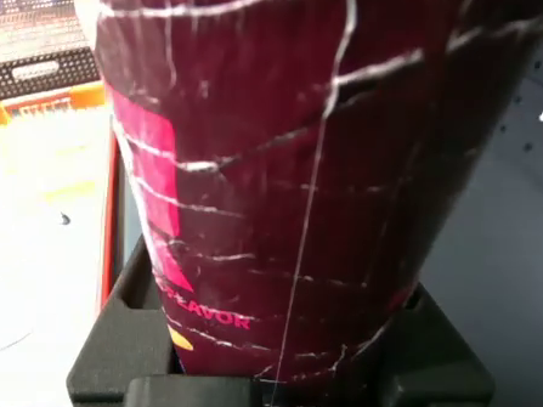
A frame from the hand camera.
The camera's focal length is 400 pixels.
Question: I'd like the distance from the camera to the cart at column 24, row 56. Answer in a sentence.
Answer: It's roughly 25.2 inches from the lens.

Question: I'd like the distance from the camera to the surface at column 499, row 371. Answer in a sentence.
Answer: It's roughly 8.6 inches from the lens.

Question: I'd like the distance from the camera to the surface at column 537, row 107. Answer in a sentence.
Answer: It's roughly 11.8 inches from the lens.

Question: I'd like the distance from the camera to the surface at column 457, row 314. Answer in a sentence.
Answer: It's roughly 9.5 inches from the lens.

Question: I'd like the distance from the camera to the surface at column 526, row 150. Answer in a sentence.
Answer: It's roughly 12.4 inches from the lens.

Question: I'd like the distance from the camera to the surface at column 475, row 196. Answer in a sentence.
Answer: It's roughly 12.7 inches from the lens.

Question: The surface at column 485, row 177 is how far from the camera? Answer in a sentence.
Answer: The camera is 13.4 inches from the surface at column 485, row 177.

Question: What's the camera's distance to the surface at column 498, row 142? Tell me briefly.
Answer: 13.2 inches.

